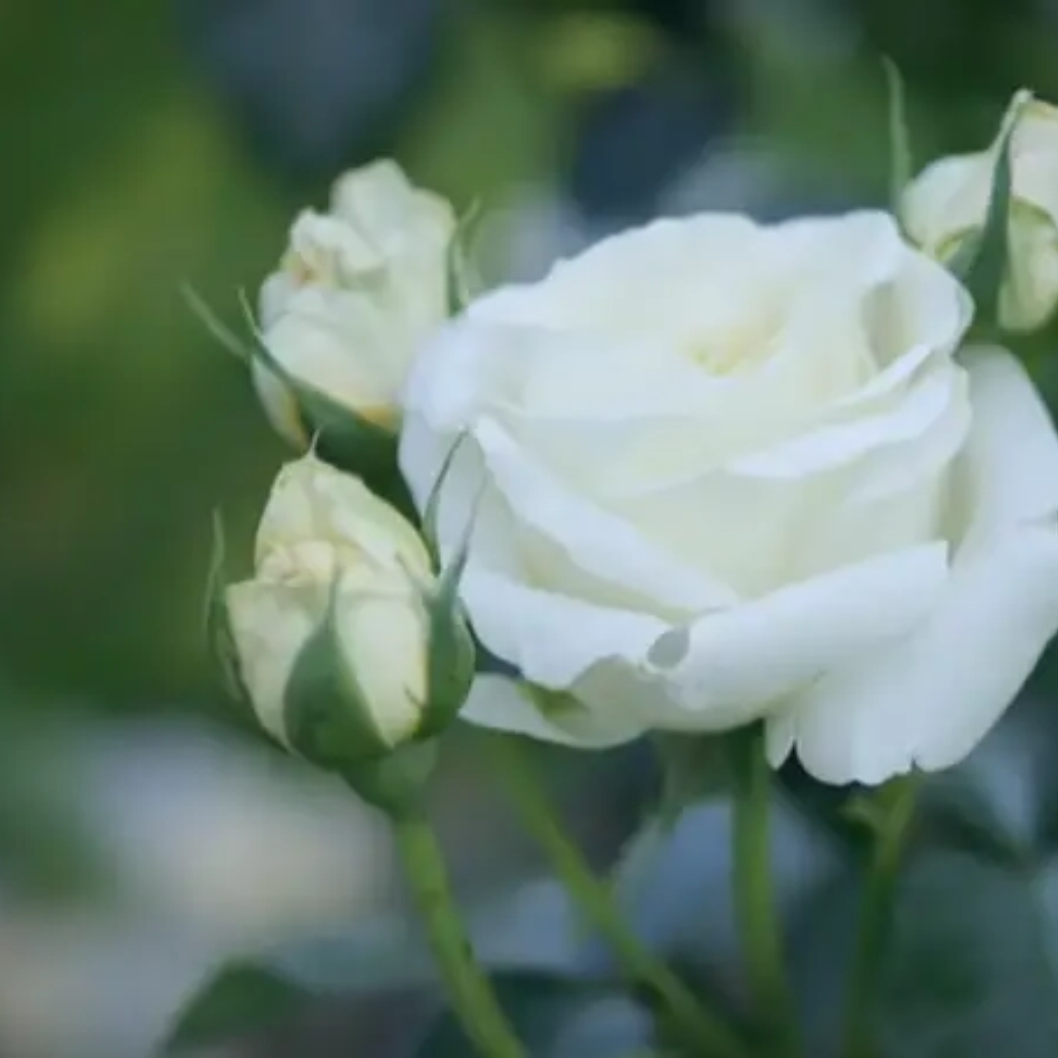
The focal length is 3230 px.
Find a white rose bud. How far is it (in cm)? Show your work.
Pixel: (343, 623)
Opposite edges: (299, 460), (381, 756)
Size in pixels = √((381 − 299)² + (756 − 460)²) = 307 px
Physical size ≈ 3.4 cm
Depth = focal length × physical size ÷ size in pixels = 3230 × 3.4 ÷ 307 = 35.8 cm
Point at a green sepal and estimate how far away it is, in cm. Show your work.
Pixel: (991, 236)
Opposite edges: (984, 327), (1014, 103)
Size in pixels = √((1014 − 984)² + (327 − 103)²) = 226 px
Physical size ≈ 2.7 cm
Depth = focal length × physical size ÷ size in pixels = 3230 × 2.7 ÷ 226 = 38.6 cm
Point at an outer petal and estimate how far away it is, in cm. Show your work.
Pixel: (707, 646)
Opposite edges: (497, 656), (940, 602)
Size in pixels = √((940 − 497)² + (656 − 602)²) = 446 px
Physical size ≈ 5.0 cm
Depth = focal length × physical size ÷ size in pixels = 3230 × 5.0 ÷ 446 = 36.2 cm
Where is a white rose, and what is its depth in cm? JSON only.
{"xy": [746, 495], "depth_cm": 36.4}
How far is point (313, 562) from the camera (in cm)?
35.5
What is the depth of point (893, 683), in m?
0.368
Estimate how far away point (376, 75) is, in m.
0.589
